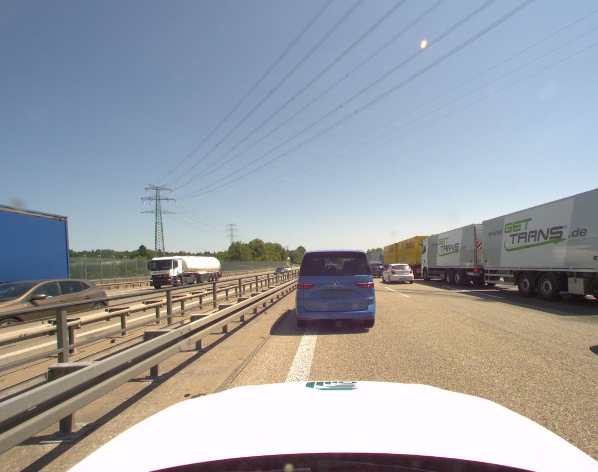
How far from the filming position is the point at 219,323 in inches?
215

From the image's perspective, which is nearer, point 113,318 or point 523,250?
point 113,318

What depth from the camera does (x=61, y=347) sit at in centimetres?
629

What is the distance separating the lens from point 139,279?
40.3 m

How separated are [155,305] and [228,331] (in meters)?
2.32

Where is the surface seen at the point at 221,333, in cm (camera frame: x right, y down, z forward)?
(-161, 204, 669)

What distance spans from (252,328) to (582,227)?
1058 centimetres

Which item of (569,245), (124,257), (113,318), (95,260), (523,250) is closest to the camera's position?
(113,318)

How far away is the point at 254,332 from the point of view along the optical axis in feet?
22.2

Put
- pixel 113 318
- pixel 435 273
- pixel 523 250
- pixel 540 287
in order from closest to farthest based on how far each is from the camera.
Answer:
pixel 113 318 < pixel 540 287 < pixel 523 250 < pixel 435 273

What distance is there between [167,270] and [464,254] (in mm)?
27313

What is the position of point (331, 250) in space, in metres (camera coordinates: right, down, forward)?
(0.81, 0.35, 7.49)

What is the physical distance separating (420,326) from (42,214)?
14.0 metres

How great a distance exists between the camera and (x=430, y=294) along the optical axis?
14.0 meters

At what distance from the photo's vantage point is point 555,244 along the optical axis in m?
10.4

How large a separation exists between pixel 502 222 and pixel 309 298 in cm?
1195

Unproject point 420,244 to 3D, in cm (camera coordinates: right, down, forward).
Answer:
(1169, 79, 2922)

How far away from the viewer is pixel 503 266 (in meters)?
13.8

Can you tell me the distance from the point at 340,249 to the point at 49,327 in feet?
18.4

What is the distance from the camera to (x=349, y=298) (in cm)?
691

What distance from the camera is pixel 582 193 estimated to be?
9357 millimetres

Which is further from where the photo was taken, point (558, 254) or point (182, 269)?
point (182, 269)
